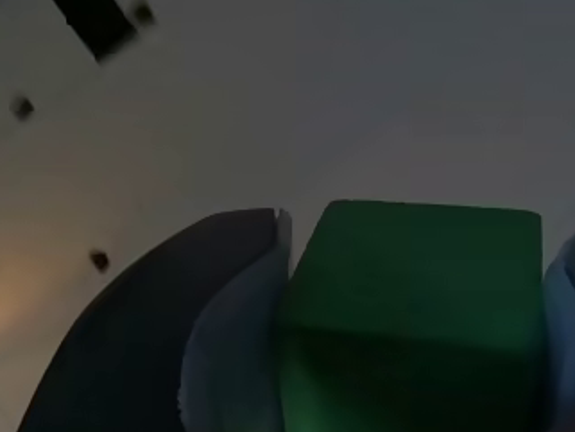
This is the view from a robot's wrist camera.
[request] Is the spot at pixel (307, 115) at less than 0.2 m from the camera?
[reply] no
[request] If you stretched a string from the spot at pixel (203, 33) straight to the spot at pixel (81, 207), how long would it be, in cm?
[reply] 9.1 cm
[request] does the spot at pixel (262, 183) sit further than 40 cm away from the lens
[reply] no
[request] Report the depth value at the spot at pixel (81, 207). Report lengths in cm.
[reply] The camera is 28.4 cm from the spot at pixel (81, 207).
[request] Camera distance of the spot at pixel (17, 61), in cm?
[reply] Its depth is about 26.2 cm.
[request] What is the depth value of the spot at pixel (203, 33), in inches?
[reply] That's 9.4 in.
